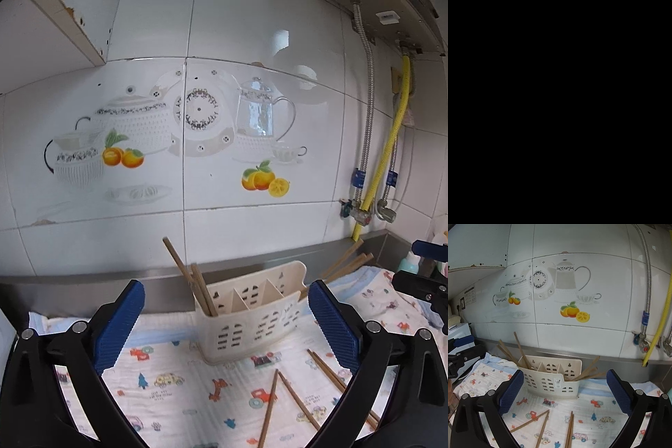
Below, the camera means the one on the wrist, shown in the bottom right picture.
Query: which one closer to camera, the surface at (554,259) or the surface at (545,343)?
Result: the surface at (554,259)
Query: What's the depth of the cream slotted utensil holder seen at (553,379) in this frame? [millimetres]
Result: 282 mm
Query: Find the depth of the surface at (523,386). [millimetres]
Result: 383 mm
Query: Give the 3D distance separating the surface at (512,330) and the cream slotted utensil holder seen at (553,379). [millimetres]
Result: 302 mm
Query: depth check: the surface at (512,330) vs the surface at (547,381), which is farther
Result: the surface at (512,330)
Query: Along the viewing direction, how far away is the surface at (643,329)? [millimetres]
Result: 259 mm
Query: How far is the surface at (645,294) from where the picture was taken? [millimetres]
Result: 240 mm
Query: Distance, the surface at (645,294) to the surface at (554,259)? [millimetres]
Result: 315 mm
